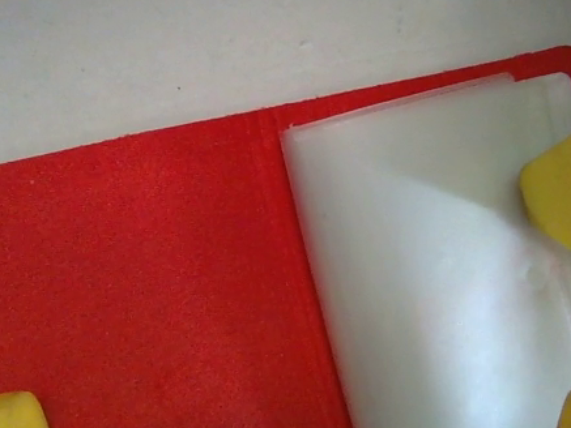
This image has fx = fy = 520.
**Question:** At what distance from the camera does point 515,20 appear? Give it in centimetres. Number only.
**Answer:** 12.9

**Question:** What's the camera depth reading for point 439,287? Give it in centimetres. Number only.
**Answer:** 12.1

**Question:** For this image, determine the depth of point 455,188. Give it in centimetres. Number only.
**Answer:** 12.3

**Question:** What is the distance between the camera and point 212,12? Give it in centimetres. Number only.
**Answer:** 10.8

